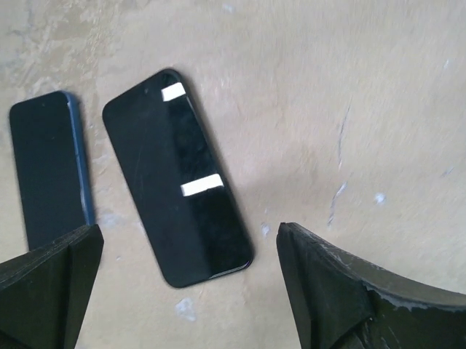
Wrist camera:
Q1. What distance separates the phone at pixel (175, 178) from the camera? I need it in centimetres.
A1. Approx. 21.9cm

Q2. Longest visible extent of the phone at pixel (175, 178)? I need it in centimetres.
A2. Approx. 14.6cm

